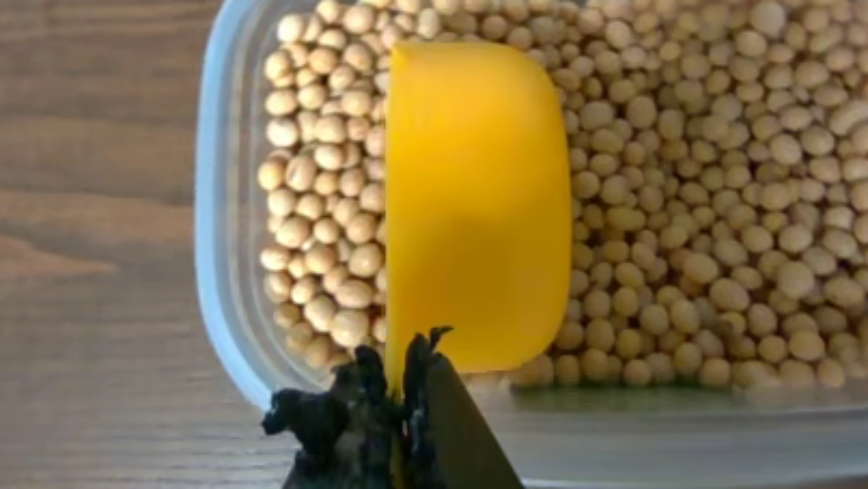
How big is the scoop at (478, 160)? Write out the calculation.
Actual size ≈ 5.6 cm
Edges: (478, 44), (478, 371)
Size in the image = 371 - 44 = 327 px
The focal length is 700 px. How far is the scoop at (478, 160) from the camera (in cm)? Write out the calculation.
Distance = focal length * actual size / size in the image = 700 * 5.6 / 327 = 12.0 cm
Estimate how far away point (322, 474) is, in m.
0.070
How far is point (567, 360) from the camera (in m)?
0.148
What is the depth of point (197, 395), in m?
0.208
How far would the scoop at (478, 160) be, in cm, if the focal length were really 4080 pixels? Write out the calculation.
Distance = focal length * actual size / size in the image = 4080 * 5.6 / 327 = 69.9 cm
